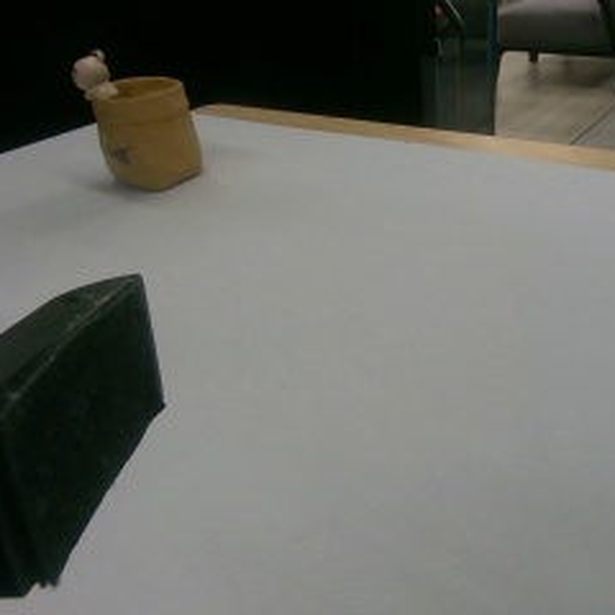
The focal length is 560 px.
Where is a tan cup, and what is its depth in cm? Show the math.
Location: (144, 119)
Opposite edges: (101, 144), (190, 122)
Size in the image = √((190 − 101)² + (144 − 122)²) = 92 px
Physical size ≈ 7.6 cm
Distance = focal length × physical size / size in the image = 560 × 7.6 / 92 = 46.3 cm
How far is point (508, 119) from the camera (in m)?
2.899
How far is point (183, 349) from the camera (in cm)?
28.7
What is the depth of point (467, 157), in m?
0.479
